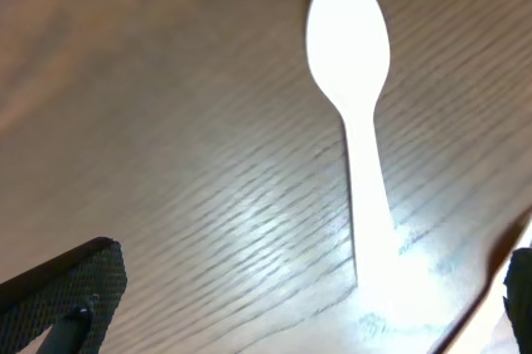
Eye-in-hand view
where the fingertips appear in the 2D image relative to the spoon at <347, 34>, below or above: below
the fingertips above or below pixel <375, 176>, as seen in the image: below
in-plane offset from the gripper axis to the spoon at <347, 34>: right: 1.4 cm, up: 3.5 cm
